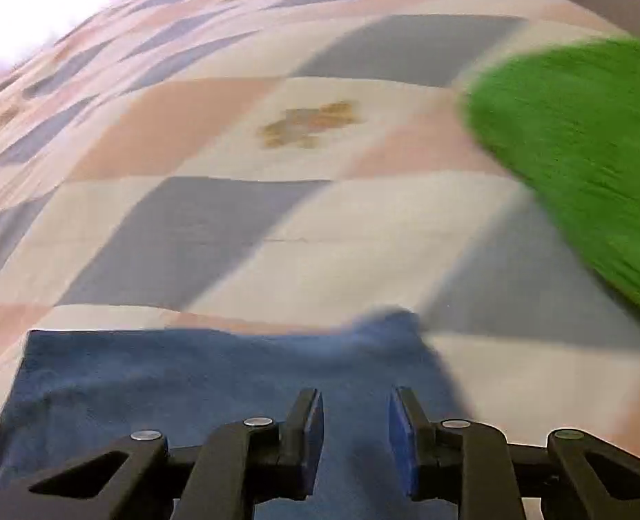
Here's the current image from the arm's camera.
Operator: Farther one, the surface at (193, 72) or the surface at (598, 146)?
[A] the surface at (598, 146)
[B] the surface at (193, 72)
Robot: B
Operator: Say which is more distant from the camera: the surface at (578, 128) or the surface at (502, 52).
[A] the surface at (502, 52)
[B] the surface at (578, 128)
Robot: A
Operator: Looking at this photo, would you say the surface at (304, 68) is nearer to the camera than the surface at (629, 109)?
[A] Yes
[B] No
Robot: B
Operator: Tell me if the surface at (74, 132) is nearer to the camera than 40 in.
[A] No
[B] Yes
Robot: B
